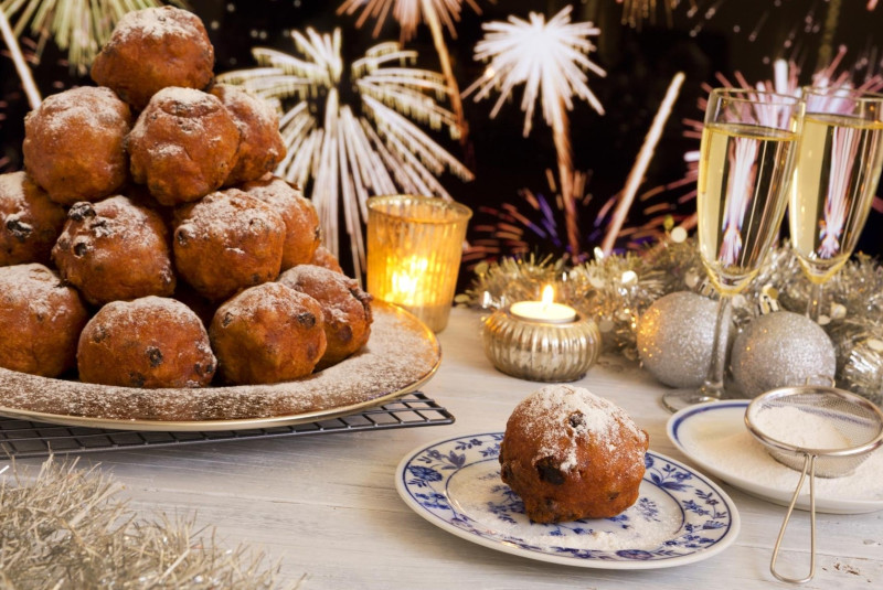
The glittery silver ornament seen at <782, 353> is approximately 6.4 cm in width.
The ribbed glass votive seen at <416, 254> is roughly 6.7 cm across.
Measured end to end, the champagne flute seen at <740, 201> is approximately 18.3 cm.
